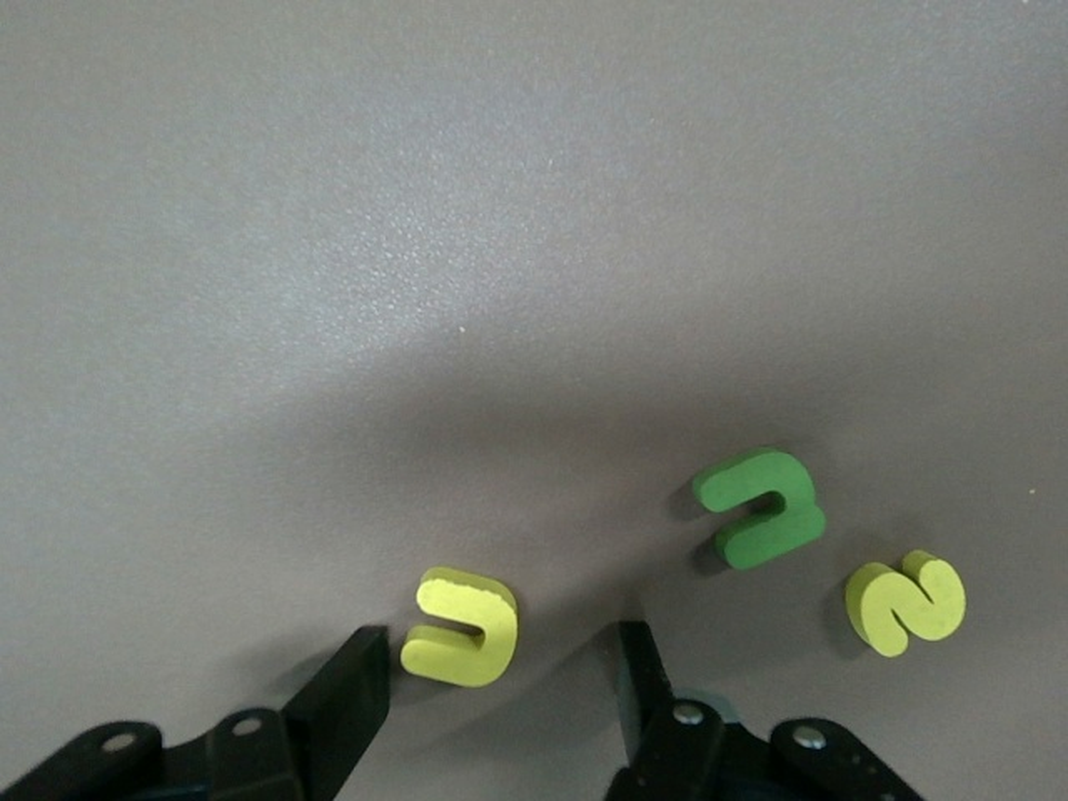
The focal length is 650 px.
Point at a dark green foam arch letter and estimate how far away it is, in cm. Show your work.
Pixel: (765, 471)
Endpoints: (739, 455), (780, 554)
Span in pixels = √((780 − 739)² + (554 − 455)²) = 107 px
True span ≈ 2.4 cm
Depth = focal length × true span / span in pixels = 650 × 2.4 / 107 = 14.6 cm
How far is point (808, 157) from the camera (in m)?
0.142
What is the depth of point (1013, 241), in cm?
14.5
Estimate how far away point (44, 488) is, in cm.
14.2
